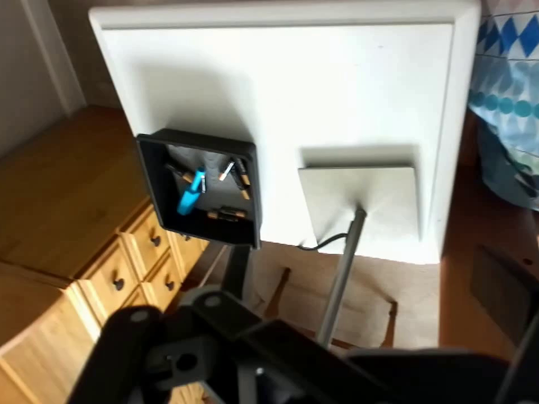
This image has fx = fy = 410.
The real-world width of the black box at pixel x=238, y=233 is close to 17.1 cm.
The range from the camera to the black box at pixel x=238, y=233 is 66.2 cm.
